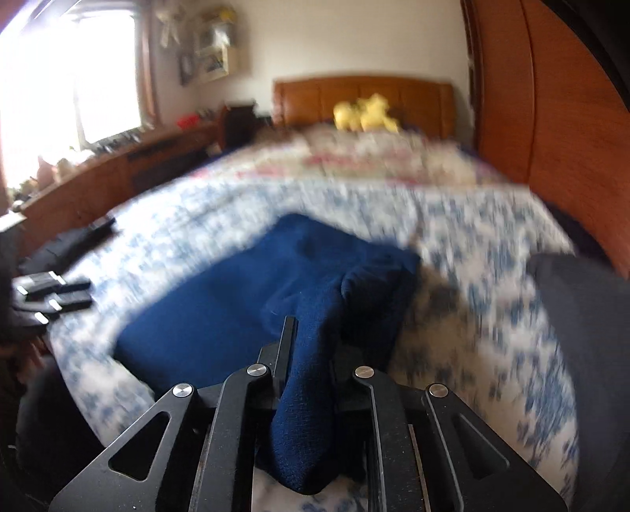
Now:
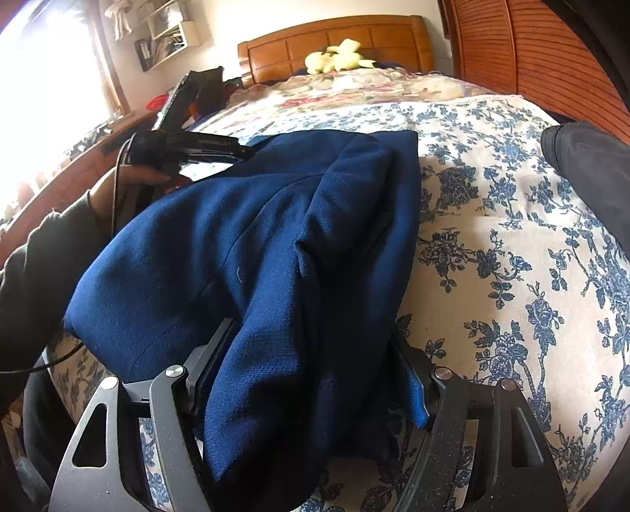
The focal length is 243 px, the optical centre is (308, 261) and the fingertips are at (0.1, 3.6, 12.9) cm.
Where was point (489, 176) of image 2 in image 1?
[471, 291]
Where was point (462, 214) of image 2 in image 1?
[439, 327]
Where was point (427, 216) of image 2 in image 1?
[412, 326]
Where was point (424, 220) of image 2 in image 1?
[408, 330]
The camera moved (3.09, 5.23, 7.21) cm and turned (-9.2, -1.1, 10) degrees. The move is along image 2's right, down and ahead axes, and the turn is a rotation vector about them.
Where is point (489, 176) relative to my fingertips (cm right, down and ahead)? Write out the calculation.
In image 1: (471, 291)
Lens distortion: too large to triangulate
Estimated depth: about 19.2 cm
Right of the camera: about 19.1 cm
Down from the camera: about -8.9 cm
Offset = (right, down, depth) - fingertips = (19.1, -8.9, 19.2) - (0.1, 3.6, 12.9) = (19.0, -12.5, 6.3) cm
Is that point where the fingertips would close? no
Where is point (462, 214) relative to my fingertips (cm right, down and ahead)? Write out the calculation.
In image 1: (439, 327)
Lens distortion: too large to triangulate
Estimated depth: about 18.6 cm
Right of the camera: about 14.0 cm
Down from the camera: about -4.2 cm
Offset = (right, down, depth) - fingertips = (14.0, -4.2, 18.6) - (0.1, 3.6, 12.9) = (13.9, -7.8, 5.7) cm
Is that point where the fingertips would close? no
